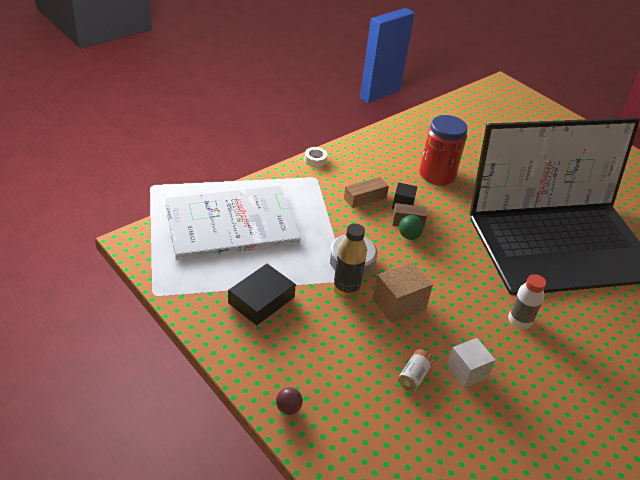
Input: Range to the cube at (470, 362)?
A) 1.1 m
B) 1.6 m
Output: A) 1.1 m
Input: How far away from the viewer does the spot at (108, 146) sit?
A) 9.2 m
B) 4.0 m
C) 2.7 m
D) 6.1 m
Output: C) 2.7 m
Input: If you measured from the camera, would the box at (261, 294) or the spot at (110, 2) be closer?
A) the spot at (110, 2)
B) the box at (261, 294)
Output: B) the box at (261, 294)
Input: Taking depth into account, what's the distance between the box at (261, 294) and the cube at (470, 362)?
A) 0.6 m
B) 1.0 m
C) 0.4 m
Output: C) 0.4 m
